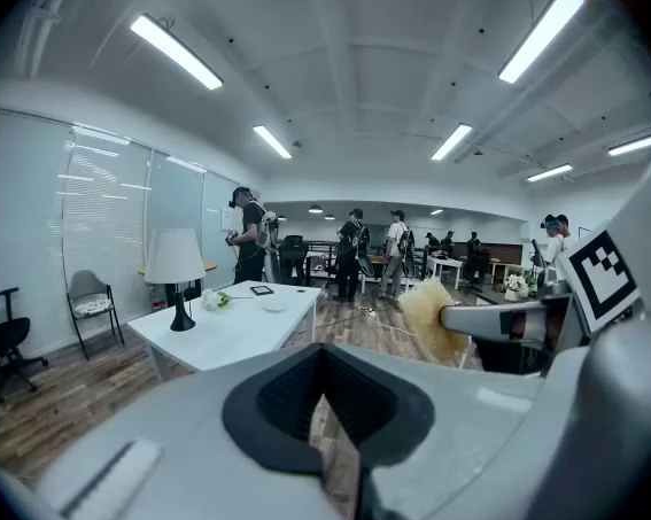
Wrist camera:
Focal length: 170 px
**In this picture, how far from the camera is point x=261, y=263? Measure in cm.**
Approx. 158.8 centimeters.

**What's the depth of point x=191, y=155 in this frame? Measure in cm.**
Approx. 212.6 centimeters.

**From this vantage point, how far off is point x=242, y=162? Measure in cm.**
Approx. 343.2 centimeters.

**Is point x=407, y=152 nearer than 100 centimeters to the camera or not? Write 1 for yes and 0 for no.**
0

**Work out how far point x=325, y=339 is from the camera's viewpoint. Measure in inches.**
Approx. 73.4 inches.

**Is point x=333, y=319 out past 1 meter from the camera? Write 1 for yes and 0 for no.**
1

